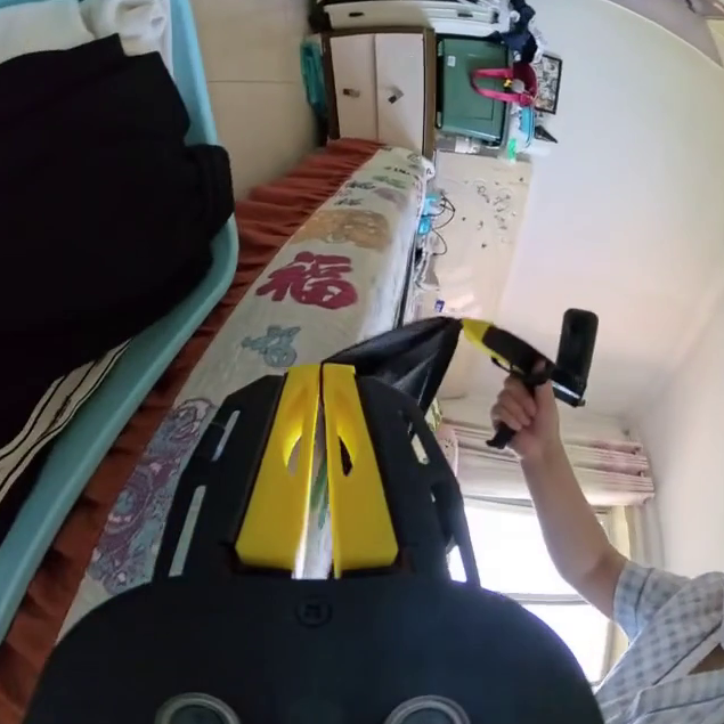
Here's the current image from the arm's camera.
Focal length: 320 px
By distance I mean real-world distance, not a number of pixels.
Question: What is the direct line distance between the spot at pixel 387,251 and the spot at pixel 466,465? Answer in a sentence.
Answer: The direct distance between the spot at pixel 387,251 and the spot at pixel 466,465 works out to 2.17m.

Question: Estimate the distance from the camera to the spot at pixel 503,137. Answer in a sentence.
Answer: From where the picture was taken, the spot at pixel 503,137 is about 1.17m away.

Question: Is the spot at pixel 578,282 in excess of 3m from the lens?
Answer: no

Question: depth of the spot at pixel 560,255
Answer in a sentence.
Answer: The spot at pixel 560,255 appears at a camera distance of 1.82m.

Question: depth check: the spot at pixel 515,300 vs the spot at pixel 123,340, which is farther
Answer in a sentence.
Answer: Ranking the spot at pixel 515,300 and the spot at pixel 123,340 by depth, the farther comes out as the spot at pixel 515,300.

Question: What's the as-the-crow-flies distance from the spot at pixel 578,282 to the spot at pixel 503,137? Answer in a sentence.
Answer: The distance of the spot at pixel 578,282 from the spot at pixel 503,137 is about 1.19m.

